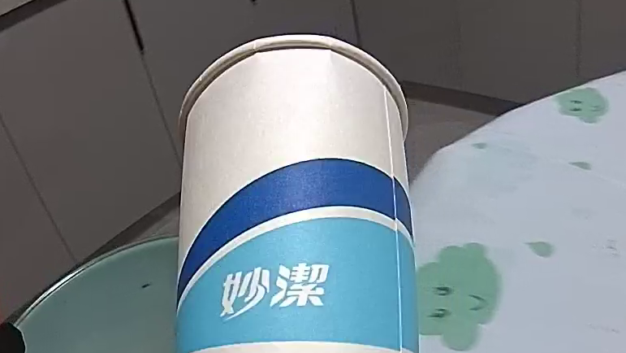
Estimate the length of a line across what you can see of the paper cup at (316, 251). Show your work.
Real size ≈ 4.8 cm
Opposite edges: (179, 254), (413, 250)
Size in the image = √((413 − 179)² + (254 − 250)²) = 234 px
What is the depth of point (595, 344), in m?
0.189
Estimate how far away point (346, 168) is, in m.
0.098
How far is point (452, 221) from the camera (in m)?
0.267
